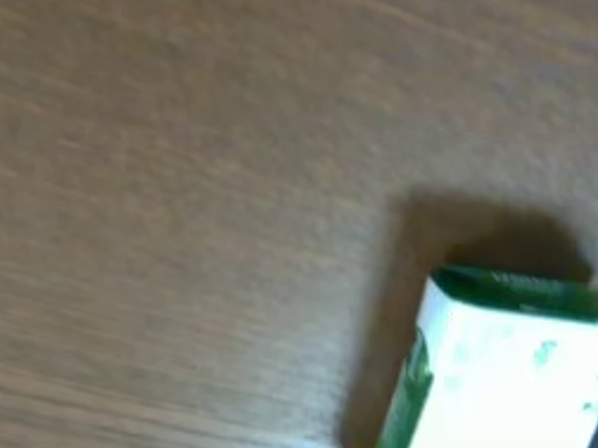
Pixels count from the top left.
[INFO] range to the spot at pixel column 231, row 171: 8.9 in
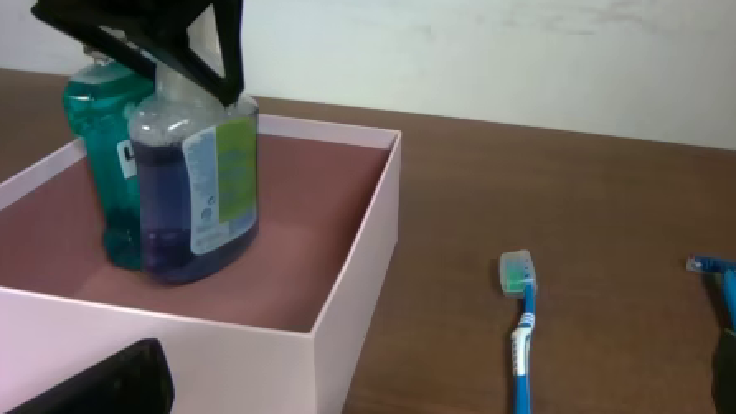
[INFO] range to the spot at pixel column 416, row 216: 17.5 in
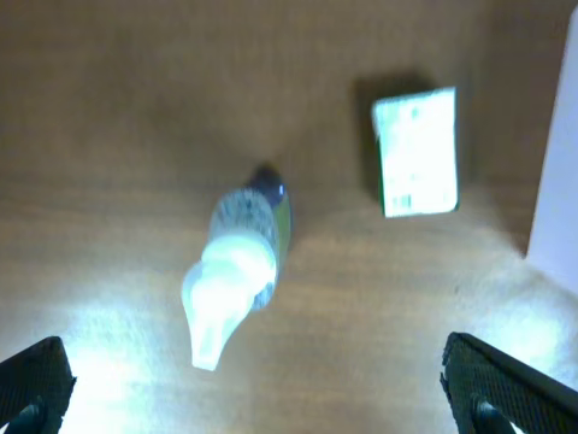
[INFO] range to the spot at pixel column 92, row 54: 13.0 in
